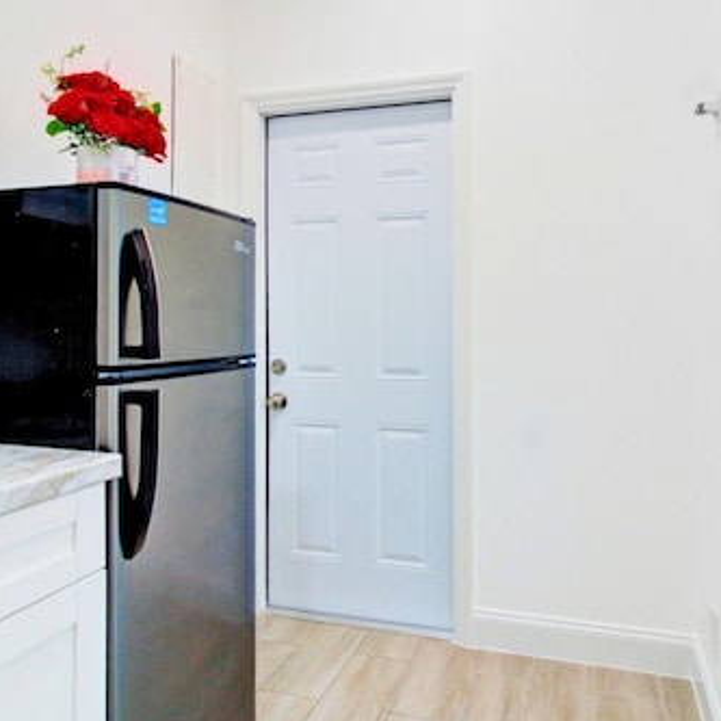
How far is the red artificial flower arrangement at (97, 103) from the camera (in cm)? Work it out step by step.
Edges: (43, 67), (165, 161)
Real size ≈ 34.8 cm
Size in the image = √((165 − 43)² + (161 − 67)²) = 154 px
Focal length ≈ 650 px
Distance from the camera = focal length × real size / size in the image = 650 × 34.8 / 154 = 146.9 cm
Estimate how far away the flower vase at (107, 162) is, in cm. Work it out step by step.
Edges: (75, 164), (139, 165)
Real size ≈ 14.5 cm
Size in the image = √((139 − 75)² + (165 − 164)²) = 64 px
Distance from the camera = focal length × real size / size in the image = 650 × 14.5 / 64 = 147.3 cm
